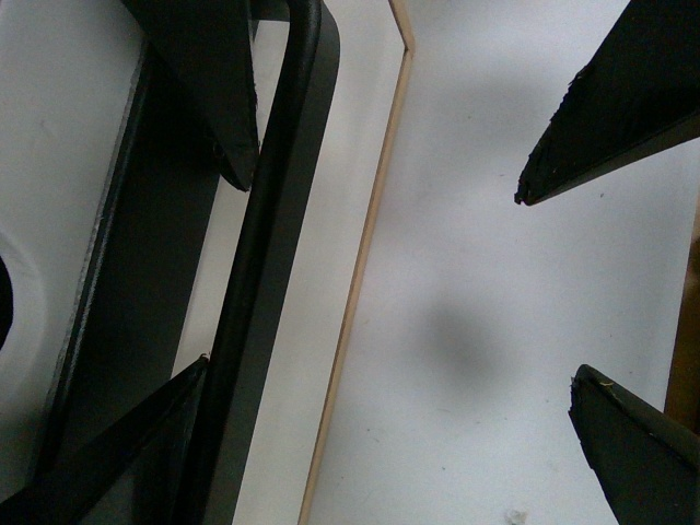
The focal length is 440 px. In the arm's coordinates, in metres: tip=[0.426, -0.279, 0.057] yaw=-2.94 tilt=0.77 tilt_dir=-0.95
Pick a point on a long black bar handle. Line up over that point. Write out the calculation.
Long black bar handle: pixel (268, 252)
Where the gripper would land: (458, 350)
Gap right in the image ≈ -0.016 m
Gap up in the image ≈ 0.021 m
Image right, in the arm's axes = (cos(yaw), sin(yaw)) = (cos(-2.94), sin(-2.94)) = (-0.980, -0.200)
Image up, in the arm's axes = (-sin(yaw), cos(yaw)) = (0.200, -0.980)
Move = gap right × image right + gap up × image up = -0.016 × (-0.980, -0.200) + 0.021 × (0.200, -0.980) = (0.020, -0.017) m
Goal = tip + move = (0.426, -0.279) + (0.020, -0.017) = (0.446, -0.296) m
Length of the move = √(0.020² + (-0.017)²) = 0.026 m
Already lined up (within 0.02 m)? 0.026 ≥ 0.02, so no
